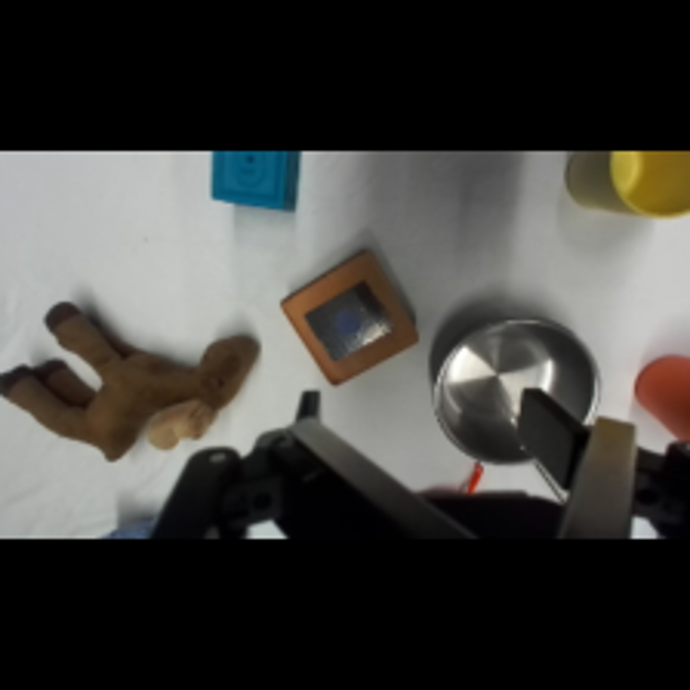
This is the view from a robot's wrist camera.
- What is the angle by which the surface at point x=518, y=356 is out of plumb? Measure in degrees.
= 83
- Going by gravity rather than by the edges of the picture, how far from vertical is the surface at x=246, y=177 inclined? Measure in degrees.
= 88
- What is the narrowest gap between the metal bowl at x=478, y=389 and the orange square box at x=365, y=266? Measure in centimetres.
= 3.6
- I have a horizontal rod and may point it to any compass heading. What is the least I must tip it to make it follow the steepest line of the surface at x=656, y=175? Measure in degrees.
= 82
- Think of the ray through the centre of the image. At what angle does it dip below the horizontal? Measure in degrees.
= 76
